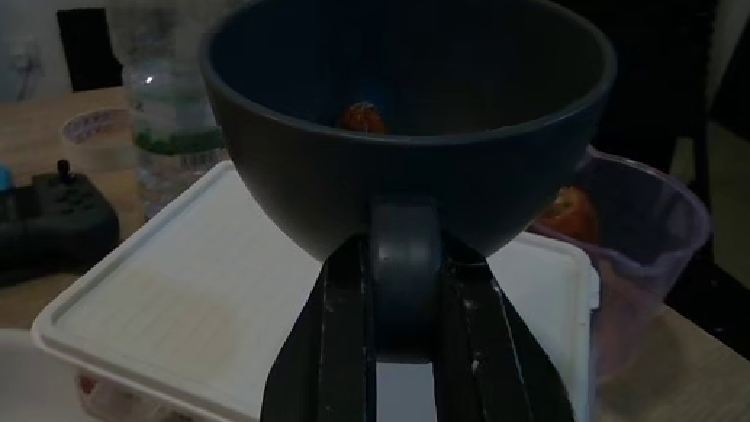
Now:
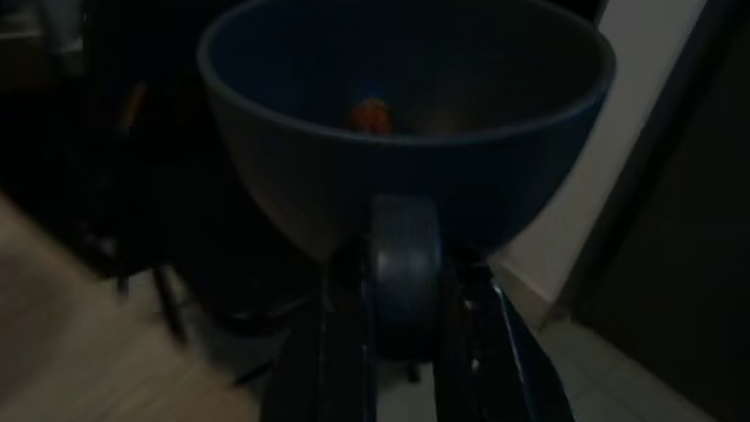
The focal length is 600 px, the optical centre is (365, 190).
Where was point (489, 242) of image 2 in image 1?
on the gripper
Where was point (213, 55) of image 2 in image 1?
on the gripper
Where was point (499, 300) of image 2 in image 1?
on the gripper
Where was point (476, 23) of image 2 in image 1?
moved
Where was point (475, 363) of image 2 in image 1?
on the gripper
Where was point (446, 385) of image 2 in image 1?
on the gripper
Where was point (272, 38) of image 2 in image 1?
moved
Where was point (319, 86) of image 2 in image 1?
moved
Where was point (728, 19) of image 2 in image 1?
out of view
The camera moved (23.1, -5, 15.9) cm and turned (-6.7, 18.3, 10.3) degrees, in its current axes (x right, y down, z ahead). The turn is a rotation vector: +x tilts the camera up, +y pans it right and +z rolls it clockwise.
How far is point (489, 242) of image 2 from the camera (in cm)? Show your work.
Same point in image 1: it moves with the camera, so can't triangulate
Estimated depth ≈ 12.5 cm
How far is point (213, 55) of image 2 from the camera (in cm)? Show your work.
Same point in image 1: it moves with the camera, so can't triangulate
Estimated depth ≈ 14.6 cm
